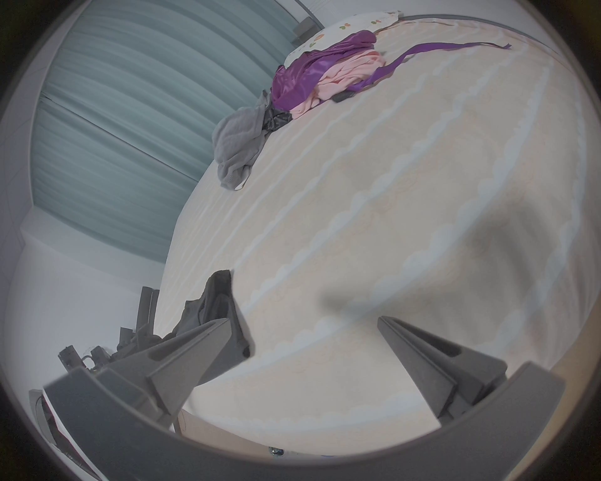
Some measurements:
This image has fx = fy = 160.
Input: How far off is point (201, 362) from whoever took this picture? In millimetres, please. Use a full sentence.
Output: The distance from the camera to point (201, 362) is 61 millimeters.
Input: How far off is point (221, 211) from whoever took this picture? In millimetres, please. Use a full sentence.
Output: The distance from the camera to point (221, 211) is 408 millimeters.
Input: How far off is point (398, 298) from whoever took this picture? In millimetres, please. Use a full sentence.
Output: The distance from the camera to point (398, 298) is 100 millimeters.
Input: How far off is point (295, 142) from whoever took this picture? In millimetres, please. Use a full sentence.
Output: The distance from the camera to point (295, 142) is 278 millimeters.
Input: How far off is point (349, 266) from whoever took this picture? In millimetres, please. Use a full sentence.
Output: The distance from the camera to point (349, 266) is 134 millimeters.
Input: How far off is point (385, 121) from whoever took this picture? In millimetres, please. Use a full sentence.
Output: The distance from the camera to point (385, 121) is 158 millimeters.
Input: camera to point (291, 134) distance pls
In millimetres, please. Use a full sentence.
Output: Point (291, 134) sits 309 millimeters from the camera.
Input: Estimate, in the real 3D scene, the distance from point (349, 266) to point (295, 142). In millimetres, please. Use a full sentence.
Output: In the real scene, point (349, 266) and point (295, 142) are separated by 259 millimeters, point to point.
